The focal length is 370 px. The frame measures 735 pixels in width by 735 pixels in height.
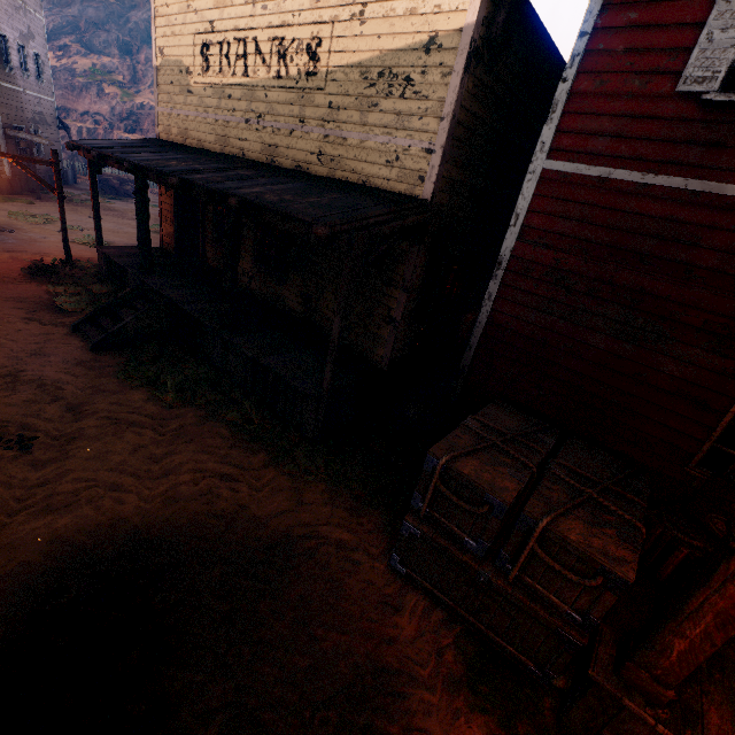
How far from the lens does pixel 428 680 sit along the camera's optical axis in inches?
146

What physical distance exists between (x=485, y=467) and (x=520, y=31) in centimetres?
704

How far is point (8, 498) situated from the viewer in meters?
4.50

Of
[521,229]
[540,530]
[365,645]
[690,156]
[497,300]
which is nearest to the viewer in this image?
[540,530]

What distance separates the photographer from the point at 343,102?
6.80m

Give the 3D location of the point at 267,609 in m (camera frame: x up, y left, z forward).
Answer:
(-2.62, 1.09, 3.98)

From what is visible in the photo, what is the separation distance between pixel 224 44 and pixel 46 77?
23506 mm

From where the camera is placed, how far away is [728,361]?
434 cm

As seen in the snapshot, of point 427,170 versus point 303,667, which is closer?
point 303,667

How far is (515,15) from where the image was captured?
225 inches

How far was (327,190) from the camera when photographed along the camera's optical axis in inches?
249

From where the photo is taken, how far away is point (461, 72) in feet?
17.7

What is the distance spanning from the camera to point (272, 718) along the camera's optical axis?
3.21 m

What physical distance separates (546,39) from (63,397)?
10.3 m

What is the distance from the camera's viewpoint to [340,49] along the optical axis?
6.59 metres

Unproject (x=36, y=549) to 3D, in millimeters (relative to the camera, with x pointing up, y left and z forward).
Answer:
(-2001, 3641, 4039)

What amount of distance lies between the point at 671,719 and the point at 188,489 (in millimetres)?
5531

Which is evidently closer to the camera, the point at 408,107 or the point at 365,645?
the point at 365,645

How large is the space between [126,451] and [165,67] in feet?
35.6

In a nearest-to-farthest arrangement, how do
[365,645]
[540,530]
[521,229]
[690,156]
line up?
[540,530] < [365,645] < [690,156] < [521,229]

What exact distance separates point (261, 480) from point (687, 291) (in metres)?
6.17

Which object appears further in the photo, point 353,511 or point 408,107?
point 408,107

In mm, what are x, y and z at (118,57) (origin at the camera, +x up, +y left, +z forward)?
(37319, 29980, 44312)
